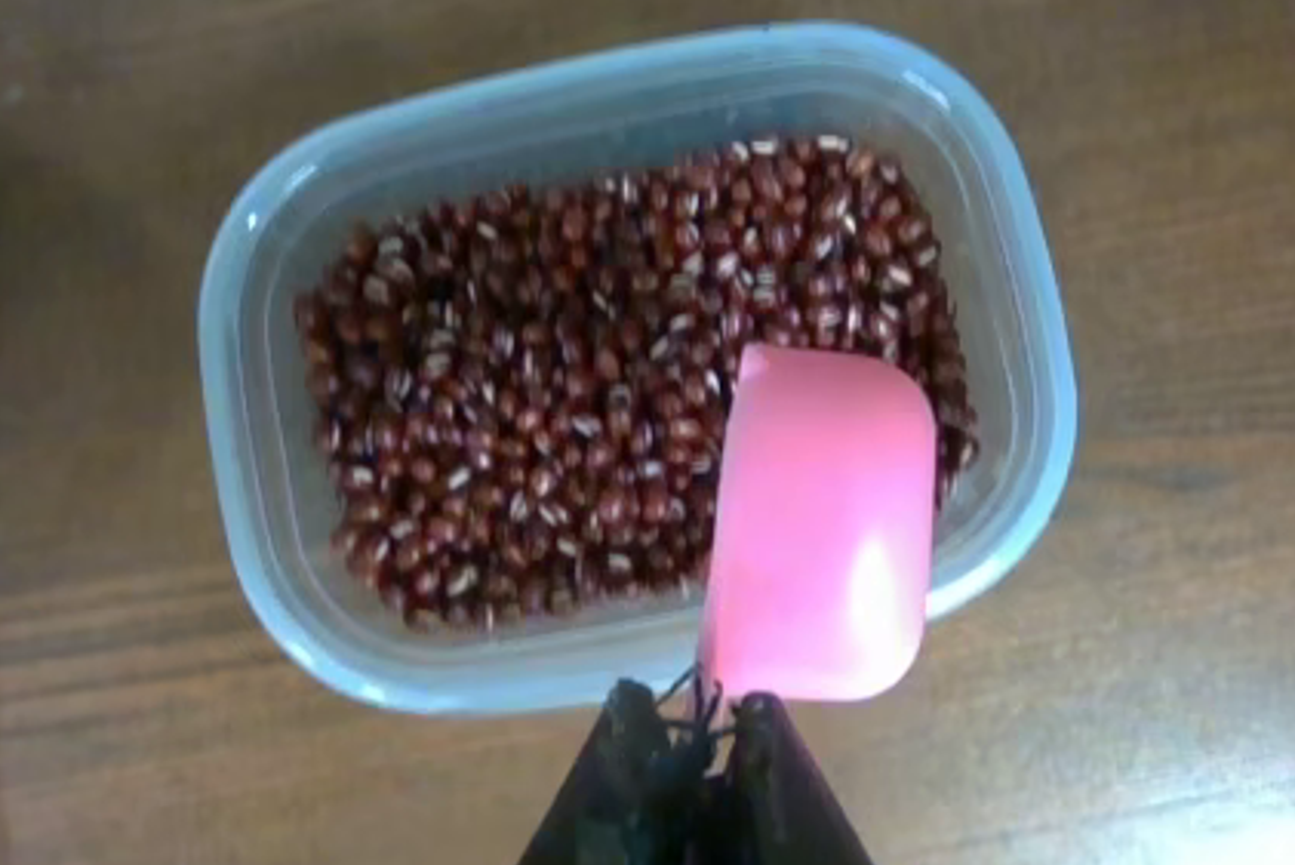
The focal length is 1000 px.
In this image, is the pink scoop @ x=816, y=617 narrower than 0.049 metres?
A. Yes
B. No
A
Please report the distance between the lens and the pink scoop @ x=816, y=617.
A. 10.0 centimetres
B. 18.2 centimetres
A
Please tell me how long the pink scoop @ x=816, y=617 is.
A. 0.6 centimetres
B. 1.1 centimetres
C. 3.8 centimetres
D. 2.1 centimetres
C
